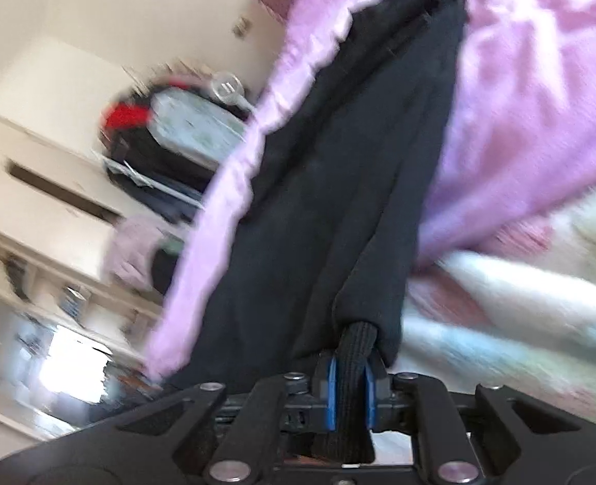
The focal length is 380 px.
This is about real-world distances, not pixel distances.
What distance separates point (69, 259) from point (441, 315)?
2.66 metres

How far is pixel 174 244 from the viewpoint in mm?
2226

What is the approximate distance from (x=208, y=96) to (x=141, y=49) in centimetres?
94.5

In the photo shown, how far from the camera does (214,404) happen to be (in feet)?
0.27

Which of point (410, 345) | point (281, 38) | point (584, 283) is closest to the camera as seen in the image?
point (584, 283)

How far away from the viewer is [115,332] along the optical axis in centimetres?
294.0

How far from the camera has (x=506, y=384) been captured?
0.438ft

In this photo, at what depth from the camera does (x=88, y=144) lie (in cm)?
260.0

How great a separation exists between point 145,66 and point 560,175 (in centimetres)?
348.9

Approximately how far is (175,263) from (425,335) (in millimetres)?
2116

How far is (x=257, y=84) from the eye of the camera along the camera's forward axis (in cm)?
291.3

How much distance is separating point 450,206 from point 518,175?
0.04m

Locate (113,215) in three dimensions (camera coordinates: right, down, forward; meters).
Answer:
(-1.295, -0.201, 2.474)

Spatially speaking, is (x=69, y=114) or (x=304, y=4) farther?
(x=69, y=114)

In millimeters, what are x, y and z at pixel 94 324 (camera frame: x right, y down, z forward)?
(-1743, 657, 2874)

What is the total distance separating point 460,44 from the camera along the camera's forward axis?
23.1 centimetres

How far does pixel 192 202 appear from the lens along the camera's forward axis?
8.398 ft

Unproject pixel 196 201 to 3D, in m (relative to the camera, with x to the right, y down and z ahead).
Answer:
(-0.699, -0.282, 2.572)

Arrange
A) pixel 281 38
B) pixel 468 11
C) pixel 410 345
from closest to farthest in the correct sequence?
pixel 410 345
pixel 468 11
pixel 281 38

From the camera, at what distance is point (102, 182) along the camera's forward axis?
98.47 inches

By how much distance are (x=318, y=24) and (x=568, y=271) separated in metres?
1.53

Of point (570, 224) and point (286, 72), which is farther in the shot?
point (286, 72)
